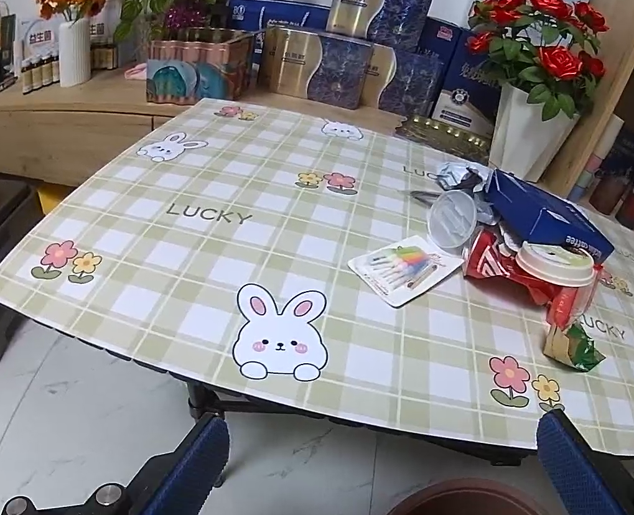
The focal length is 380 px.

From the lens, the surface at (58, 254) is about 31.6 cm away.
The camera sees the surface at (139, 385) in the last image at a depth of 73.0 cm.
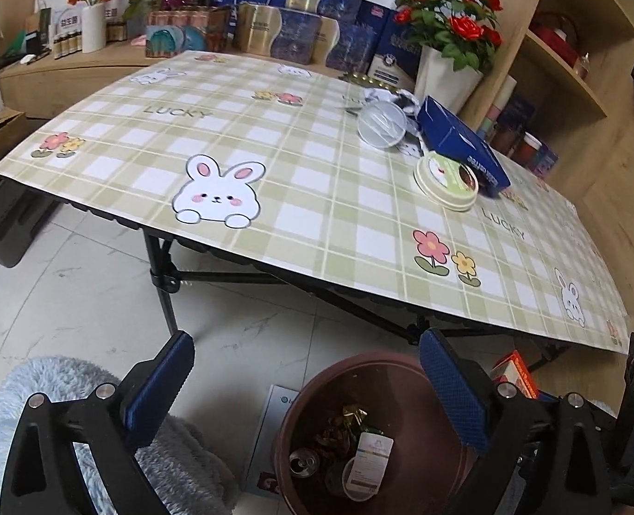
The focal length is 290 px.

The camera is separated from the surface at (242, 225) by 20.5 cm.
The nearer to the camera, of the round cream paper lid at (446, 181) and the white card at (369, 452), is the round cream paper lid.
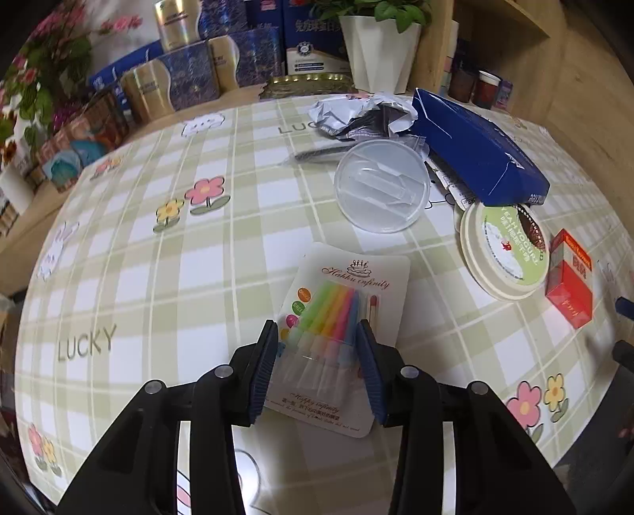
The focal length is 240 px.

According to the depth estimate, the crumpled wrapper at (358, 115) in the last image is 20.3 cm from the camera.
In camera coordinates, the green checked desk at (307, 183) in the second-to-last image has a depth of 25.8 cm.
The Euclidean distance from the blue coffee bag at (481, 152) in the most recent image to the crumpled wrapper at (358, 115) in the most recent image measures 12.3 cm.
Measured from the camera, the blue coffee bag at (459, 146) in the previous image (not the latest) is 30.7 cm away.
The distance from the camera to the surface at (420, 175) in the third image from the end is 55.6 cm.
